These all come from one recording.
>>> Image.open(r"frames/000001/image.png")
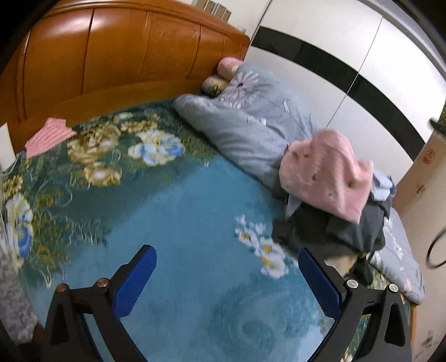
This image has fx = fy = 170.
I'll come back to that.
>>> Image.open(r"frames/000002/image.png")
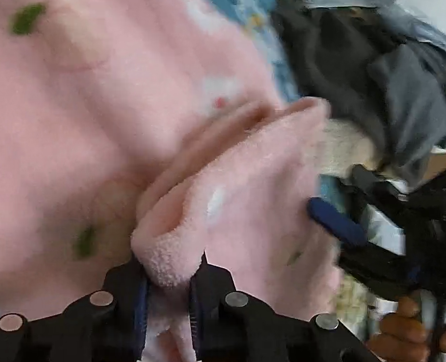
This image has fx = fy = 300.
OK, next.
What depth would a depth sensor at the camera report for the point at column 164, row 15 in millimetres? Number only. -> 142
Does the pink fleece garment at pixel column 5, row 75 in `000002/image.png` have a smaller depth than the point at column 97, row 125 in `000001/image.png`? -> Yes.
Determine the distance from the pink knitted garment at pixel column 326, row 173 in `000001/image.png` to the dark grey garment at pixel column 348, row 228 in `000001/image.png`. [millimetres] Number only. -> 156
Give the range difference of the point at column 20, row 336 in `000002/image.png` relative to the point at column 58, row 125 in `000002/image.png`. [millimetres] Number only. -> -54
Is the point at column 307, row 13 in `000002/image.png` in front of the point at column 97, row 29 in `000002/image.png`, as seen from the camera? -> No.
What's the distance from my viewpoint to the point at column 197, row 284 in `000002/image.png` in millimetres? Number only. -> 90
